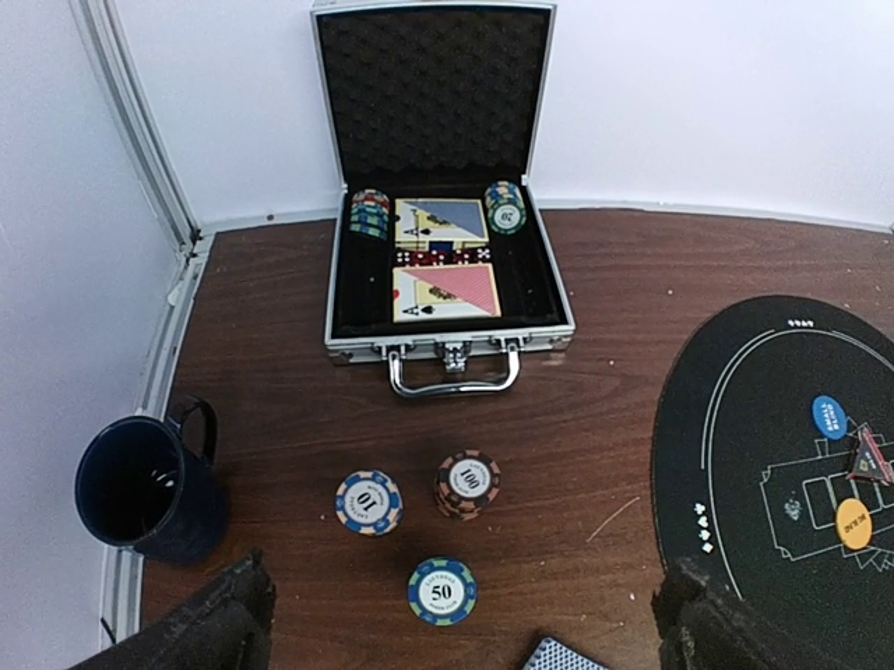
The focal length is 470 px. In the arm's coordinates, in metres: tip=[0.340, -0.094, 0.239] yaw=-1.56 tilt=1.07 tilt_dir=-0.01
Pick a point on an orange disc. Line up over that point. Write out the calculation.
Orange disc: pixel (852, 517)
Spot straight below the gripper: (449, 632)
Error right in the picture: about 0.368 m
Error up in the picture: about 0.050 m
Picture right, in the arm's axes = (cos(yaw), sin(yaw)) = (cos(-1.56), sin(-1.56)) = (0.011, -1.000)
Picture up, in the arm's axes = (-sin(yaw), cos(yaw)) = (1.000, 0.011)
Move = error right * picture right + error up * picture up = 0.368 * (0.011, -1.000) + 0.050 * (1.000, 0.011) = (0.054, -0.367) m
New position = tip + move = (0.340, -0.094) + (0.054, -0.367) = (0.394, -0.461) m
Distance to move = sqrt(0.054^2 + (-0.367)^2) = 0.371 m
Lined up already (within 0.02 m)? 0.371 >= 0.02, so no
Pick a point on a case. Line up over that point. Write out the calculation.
Case: pixel (433, 84)
Spot straight below the gripper: (449, 632)
Error right in the picture: about -0.025 m
Error up in the picture: about 0.411 m
Picture right, in the arm's axes = (cos(yaw), sin(yaw)) = (cos(-1.56), sin(-1.56)) = (0.011, -1.000)
Picture up, in the arm's axes = (-sin(yaw), cos(yaw)) = (1.000, 0.011)
Move = error right * picture right + error up * picture up = -0.025 * (0.011, -1.000) + 0.411 * (1.000, 0.011) = (0.411, 0.030) m
New position = tip + move = (0.340, -0.094) + (0.411, 0.030) = (0.751, -0.064) m
Distance to move = sqrt(0.411^2 + 0.030^2) = 0.412 m
Lined up already (within 0.02 m)? 0.412 >= 0.02, so no
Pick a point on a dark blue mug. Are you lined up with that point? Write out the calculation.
Dark blue mug: pixel (150, 496)
Spot straight below the gripper: (449, 632)
Error right in the picture: about -0.236 m
Error up in the picture: about 0.075 m
Picture right, in the arm's axes = (cos(yaw), sin(yaw)) = (cos(-1.56), sin(-1.56)) = (0.011, -1.000)
Picture up, in the arm's axes = (-sin(yaw), cos(yaw)) = (1.000, 0.011)
Move = error right * picture right + error up * picture up = -0.236 * (0.011, -1.000) + 0.075 * (1.000, 0.011) = (0.072, 0.237) m
New position = tip + move = (0.340, -0.094) + (0.072, 0.237) = (0.412, 0.143) m
Distance to move = sqrt(0.072^2 + 0.237^2) = 0.248 m
Lined up (within 0.02 m)? 0.248 >= 0.02, so no
